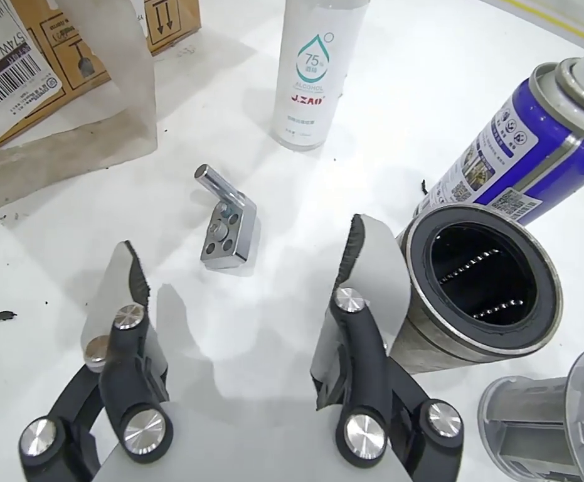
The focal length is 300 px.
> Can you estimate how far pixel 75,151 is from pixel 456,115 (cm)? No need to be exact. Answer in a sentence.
The real-world distance between pixel 456,115 and pixel 75,151 is approximately 28 cm.
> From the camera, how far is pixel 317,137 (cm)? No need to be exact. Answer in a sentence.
Relative to the camera, pixel 317,137 sits at a depth of 20 cm.
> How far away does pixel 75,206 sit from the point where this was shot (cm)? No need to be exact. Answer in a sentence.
The range from the camera to pixel 75,206 is 16 cm.
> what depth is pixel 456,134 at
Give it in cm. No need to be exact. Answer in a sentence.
The estimated depth of pixel 456,134 from the camera is 24 cm.
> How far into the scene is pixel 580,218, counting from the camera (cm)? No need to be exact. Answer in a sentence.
The z-distance from the camera to pixel 580,218 is 21 cm.
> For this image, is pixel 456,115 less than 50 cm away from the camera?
yes
